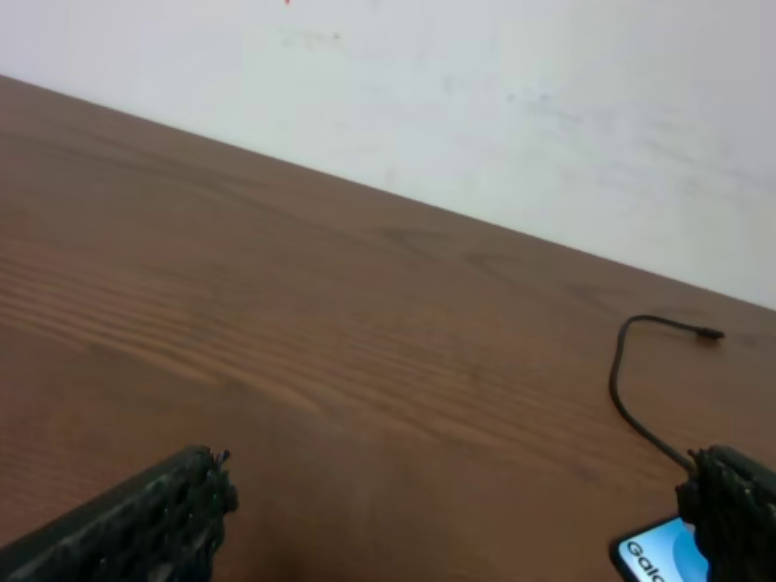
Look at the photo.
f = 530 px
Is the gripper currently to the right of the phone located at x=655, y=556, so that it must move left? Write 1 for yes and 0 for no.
0
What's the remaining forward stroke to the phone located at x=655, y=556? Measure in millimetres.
~124 mm
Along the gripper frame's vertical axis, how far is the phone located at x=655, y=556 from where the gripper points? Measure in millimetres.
186 mm down
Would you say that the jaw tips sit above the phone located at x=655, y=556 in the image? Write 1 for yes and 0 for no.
1
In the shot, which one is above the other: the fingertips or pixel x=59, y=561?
the fingertips
